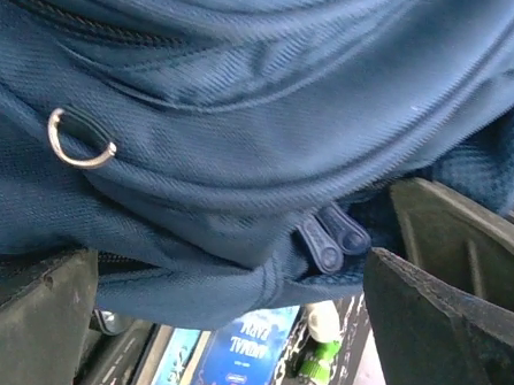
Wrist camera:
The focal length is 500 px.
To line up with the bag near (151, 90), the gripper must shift left.
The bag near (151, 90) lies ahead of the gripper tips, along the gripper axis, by 0.007 meters.
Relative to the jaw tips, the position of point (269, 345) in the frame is lower.
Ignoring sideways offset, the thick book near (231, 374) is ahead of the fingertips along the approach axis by 0.091 meters.
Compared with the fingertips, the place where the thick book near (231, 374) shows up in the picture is lower.
